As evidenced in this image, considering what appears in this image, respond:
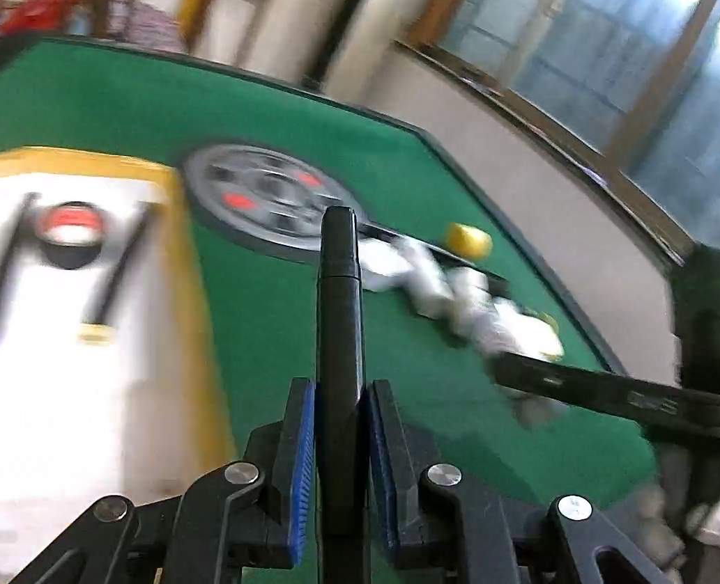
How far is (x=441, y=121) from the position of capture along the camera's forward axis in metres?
1.778

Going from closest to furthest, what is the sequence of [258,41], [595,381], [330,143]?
[595,381] < [330,143] < [258,41]

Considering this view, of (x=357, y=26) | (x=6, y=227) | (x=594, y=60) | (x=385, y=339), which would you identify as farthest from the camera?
(x=357, y=26)

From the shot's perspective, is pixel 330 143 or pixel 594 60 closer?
pixel 330 143

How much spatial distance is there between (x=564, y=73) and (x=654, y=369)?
1181 millimetres

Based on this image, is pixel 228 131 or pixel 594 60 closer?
pixel 228 131

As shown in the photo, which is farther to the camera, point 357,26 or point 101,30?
point 357,26

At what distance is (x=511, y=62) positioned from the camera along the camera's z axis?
155.1cm

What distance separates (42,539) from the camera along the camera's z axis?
0.409 feet

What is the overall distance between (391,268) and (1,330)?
311 millimetres

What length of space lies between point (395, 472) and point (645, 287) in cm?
126.6

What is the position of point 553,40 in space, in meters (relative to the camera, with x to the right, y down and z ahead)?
(0.836, -1.048, 1.445)

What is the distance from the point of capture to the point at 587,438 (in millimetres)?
372

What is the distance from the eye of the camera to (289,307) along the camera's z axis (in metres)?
0.323

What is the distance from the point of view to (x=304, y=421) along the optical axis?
9.5cm

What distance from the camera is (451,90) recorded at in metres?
1.741

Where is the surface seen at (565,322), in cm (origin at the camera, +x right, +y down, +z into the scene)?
(28.1, 4.3, 53.7)

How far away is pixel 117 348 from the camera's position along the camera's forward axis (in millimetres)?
215

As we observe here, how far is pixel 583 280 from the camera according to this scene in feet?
3.983

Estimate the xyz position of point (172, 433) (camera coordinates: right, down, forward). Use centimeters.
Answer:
(-9.6, 7.4, 19.8)

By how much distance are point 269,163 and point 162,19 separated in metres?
1.771

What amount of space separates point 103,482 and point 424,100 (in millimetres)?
2030

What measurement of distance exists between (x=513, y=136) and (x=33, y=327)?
5.259ft
